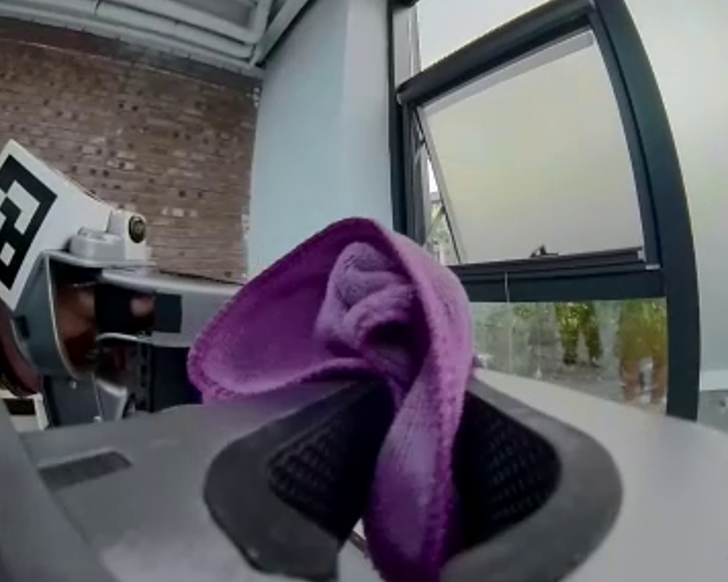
Could you estimate how far the point at (320, 15) is from the camera?
119.3 centimeters

Could you estimate how far the point at (477, 278) is from the camera?
94.6 centimeters

Could you estimate how far the point at (250, 131) is from the camera?
188.9 centimeters

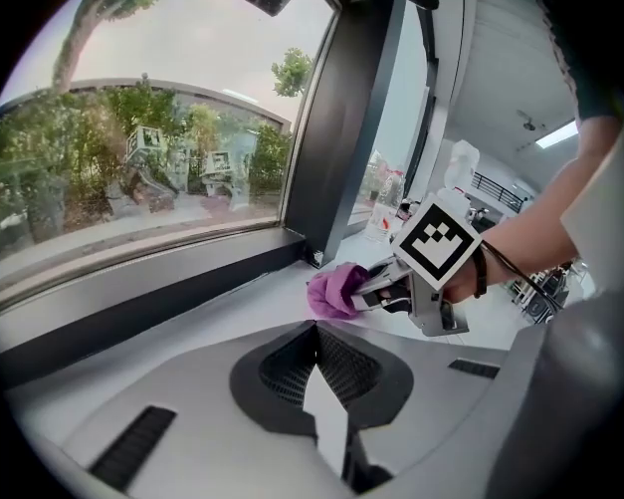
Could you estimate how far the point at (265, 191) is from the camera?
27.6 centimeters

Could you estimate how far the point at (397, 262) is from the camera?
16.4 centimeters

Could you estimate how far the point at (254, 181) is from the camera?
25.0 centimeters

